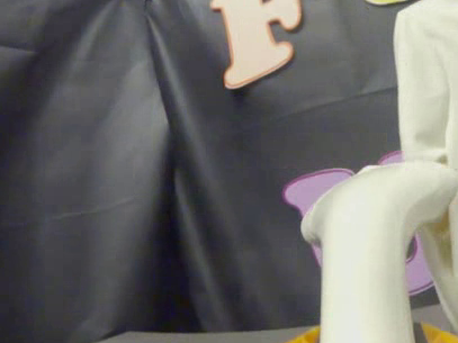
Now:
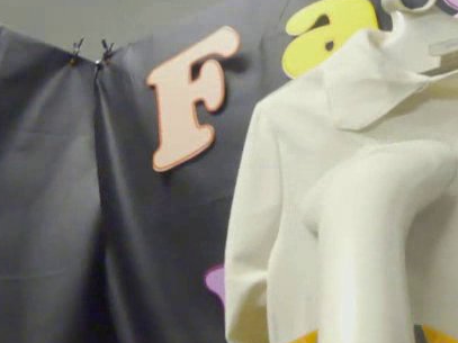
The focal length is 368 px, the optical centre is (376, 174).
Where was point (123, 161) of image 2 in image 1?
[182, 85]
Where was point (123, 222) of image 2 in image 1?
[189, 143]
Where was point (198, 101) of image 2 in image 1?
[273, 21]
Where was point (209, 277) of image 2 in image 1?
[289, 190]
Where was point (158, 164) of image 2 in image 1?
[230, 82]
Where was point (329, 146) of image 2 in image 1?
out of view
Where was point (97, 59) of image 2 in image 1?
out of view
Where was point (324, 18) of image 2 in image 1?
out of view
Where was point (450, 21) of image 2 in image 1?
out of view
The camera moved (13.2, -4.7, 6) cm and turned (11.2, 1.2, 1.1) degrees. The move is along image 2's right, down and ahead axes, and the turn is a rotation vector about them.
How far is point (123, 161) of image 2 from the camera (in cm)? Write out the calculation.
In image 1: (182, 85)
Lens distortion: too large to triangulate
Depth by eye ≈ 70.6 cm
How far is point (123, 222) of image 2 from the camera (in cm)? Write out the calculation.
In image 1: (189, 143)
Lens distortion: too large to triangulate
Depth by eye ≈ 64.8 cm
